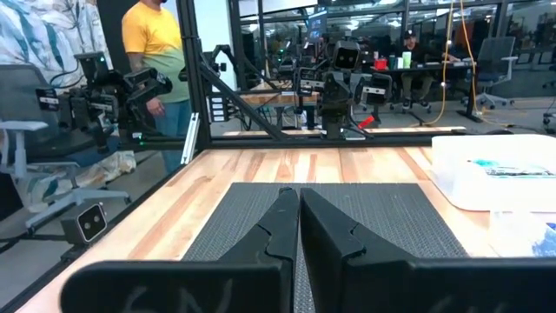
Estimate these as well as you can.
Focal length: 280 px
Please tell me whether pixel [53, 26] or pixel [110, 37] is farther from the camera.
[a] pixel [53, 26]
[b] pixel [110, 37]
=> [b]
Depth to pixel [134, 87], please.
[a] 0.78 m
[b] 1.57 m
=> [a]
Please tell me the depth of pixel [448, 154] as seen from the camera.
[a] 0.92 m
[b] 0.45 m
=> [b]
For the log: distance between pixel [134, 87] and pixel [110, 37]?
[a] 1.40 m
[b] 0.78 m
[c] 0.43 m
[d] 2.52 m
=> [d]
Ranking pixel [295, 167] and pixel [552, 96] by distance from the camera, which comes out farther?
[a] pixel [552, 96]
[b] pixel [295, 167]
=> [a]
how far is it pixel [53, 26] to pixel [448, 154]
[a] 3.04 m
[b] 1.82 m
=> [a]
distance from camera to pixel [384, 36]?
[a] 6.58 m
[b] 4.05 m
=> [b]
